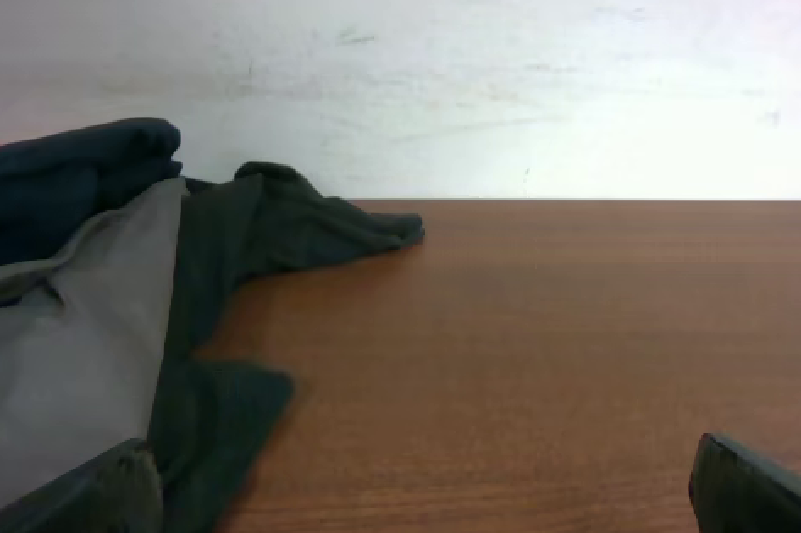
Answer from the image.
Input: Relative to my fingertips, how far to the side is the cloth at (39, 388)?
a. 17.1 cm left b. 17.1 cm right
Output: a. 17.1 cm left
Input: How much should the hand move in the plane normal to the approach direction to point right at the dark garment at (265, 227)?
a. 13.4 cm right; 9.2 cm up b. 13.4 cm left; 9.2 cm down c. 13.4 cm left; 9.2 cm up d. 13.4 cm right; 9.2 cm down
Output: b. 13.4 cm left; 9.2 cm down
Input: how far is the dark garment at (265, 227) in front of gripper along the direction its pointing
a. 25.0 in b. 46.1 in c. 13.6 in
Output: c. 13.6 in
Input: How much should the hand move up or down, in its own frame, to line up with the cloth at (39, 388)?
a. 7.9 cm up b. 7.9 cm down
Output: b. 7.9 cm down
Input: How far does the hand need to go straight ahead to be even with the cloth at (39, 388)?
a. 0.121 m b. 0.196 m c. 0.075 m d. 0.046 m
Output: a. 0.121 m
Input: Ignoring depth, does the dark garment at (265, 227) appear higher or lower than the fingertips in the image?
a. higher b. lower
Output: a. higher
